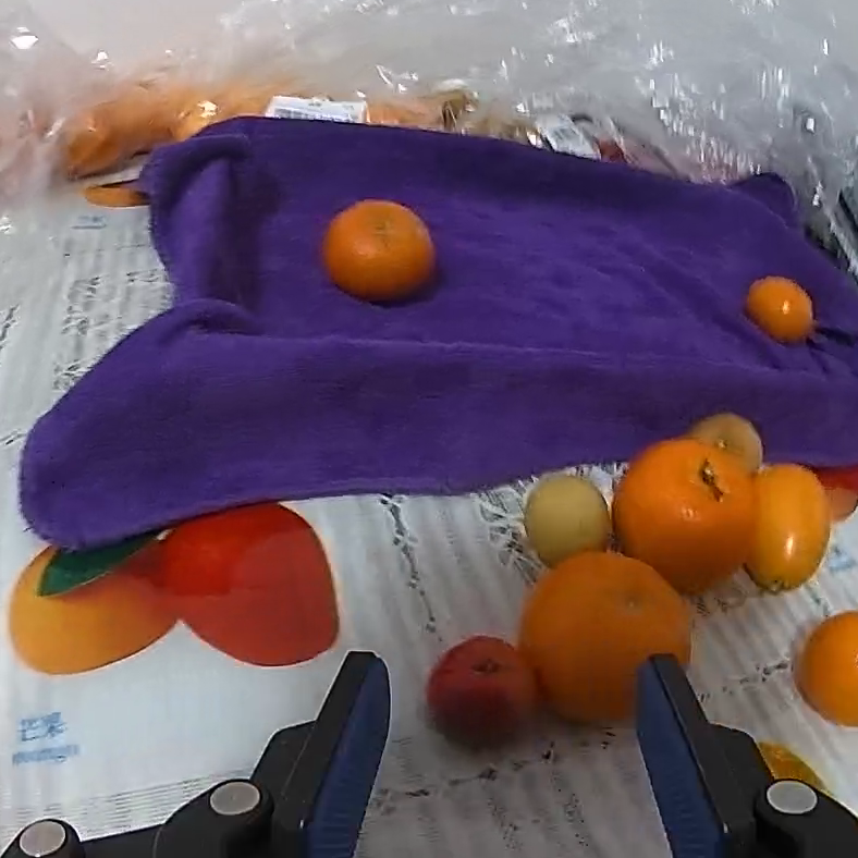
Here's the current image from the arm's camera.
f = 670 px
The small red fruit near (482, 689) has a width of 0.9 in.
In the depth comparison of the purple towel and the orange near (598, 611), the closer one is the orange.
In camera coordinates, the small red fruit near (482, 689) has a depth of 5.2 in.
